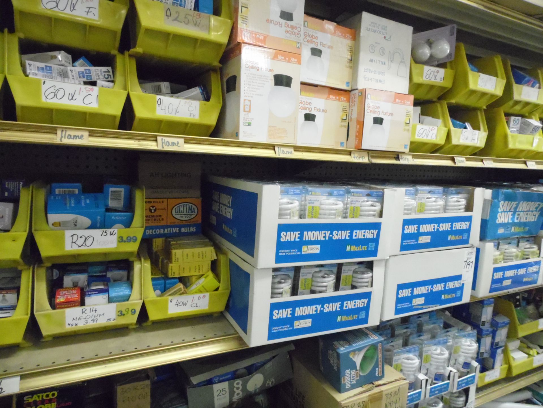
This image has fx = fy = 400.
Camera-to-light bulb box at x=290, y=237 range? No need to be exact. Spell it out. eighty-six centimetres
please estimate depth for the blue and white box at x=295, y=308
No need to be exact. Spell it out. eighty-nine centimetres
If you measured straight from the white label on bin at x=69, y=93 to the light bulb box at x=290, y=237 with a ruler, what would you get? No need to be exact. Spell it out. fifty-one centimetres
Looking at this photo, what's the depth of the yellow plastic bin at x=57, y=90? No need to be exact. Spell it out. seventy-two centimetres
